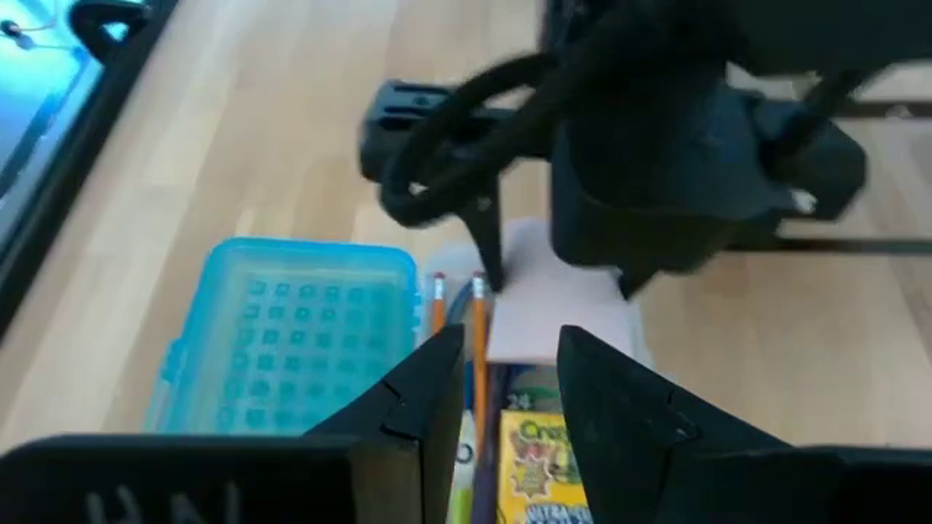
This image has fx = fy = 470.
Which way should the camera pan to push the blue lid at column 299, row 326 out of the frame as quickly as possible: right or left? right
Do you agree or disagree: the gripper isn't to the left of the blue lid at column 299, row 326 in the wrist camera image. agree
